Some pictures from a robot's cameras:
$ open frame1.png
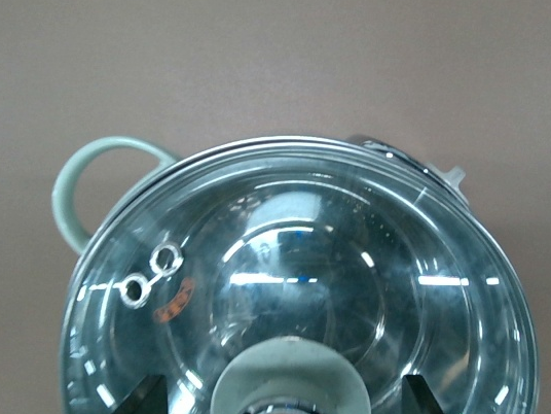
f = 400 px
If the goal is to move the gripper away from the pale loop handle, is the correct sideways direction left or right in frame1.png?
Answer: right
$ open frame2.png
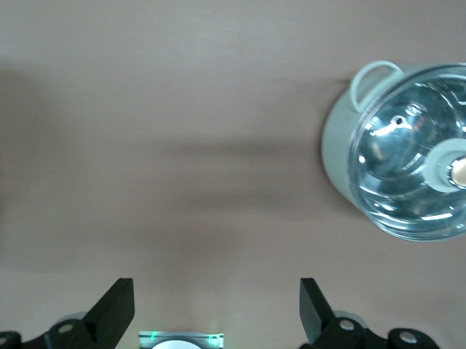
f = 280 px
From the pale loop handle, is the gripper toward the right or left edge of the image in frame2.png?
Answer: left
